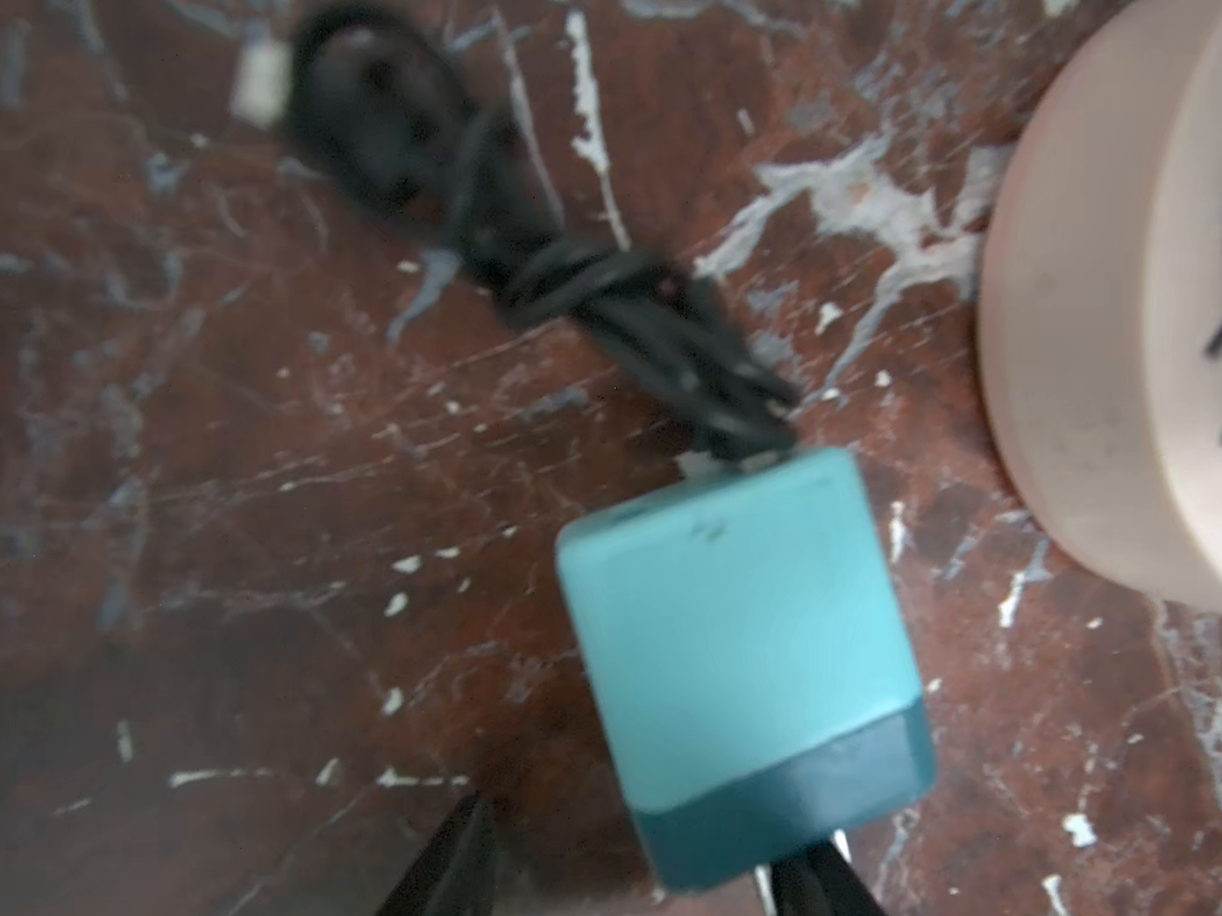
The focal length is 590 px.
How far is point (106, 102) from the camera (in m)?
0.08
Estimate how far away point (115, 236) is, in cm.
7.8
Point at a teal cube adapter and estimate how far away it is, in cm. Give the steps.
Location: (732, 604)
Endpoints: (600, 713), (902, 624)
Size in the image = sqrt((902 - 600)^2 + (713 - 624)^2) = 315 px
Real size: about 3.9 cm
Depth = focal length * real size / size in the image = 590 * 3.9 / 315 = 7.3 cm
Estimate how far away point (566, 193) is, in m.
0.09
